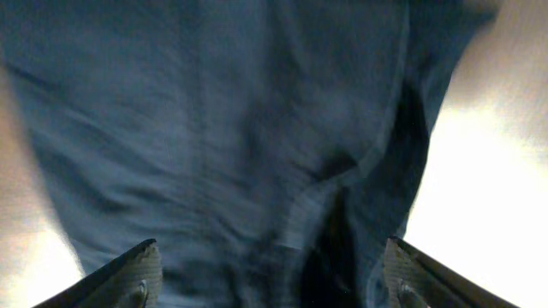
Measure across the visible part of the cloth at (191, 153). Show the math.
Physical size ≈ 29.6 cm
Edge pixels: (35, 153), (425, 153)
Size in the image = 425 − 35 = 390 px
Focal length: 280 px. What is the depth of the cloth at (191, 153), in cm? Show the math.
Depth = focal length × physical size / size in the image = 280 × 29.6 / 390 = 21.3 cm
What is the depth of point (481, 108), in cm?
20.5
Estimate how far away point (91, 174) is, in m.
0.214
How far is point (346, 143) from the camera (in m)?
0.212
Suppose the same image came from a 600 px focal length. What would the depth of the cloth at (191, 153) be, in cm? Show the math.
Depth = focal length × physical size / size in the image = 600 × 29.6 / 390 = 45.5 cm
